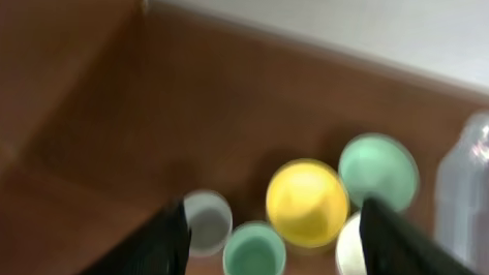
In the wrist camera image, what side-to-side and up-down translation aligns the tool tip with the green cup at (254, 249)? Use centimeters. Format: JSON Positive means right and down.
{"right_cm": -3.2, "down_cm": 32.3}
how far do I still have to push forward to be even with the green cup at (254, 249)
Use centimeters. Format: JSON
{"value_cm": 25.1}
